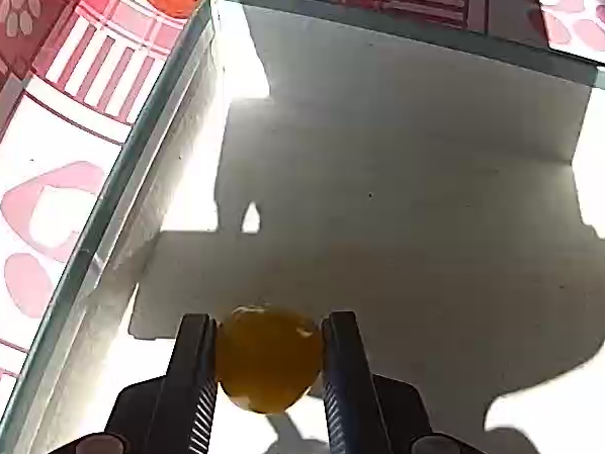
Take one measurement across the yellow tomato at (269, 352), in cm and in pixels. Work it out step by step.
Physical span ~ 2.1 cm
Endpoints: (269, 307), (269, 413)
Span in pixels = 413 - 307 = 106 px
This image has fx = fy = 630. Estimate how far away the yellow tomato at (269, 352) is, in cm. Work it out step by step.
Distance from the camera = focal length * physical span / span in pixels = 630 * 2.1 / 106 = 12.5 cm
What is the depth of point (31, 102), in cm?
15.7
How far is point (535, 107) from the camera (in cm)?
14.6
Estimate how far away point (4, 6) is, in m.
0.14
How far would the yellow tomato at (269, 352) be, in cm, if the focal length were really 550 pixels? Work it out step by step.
Distance from the camera = focal length * physical span / span in pixels = 550 * 2.1 / 106 = 10.9 cm
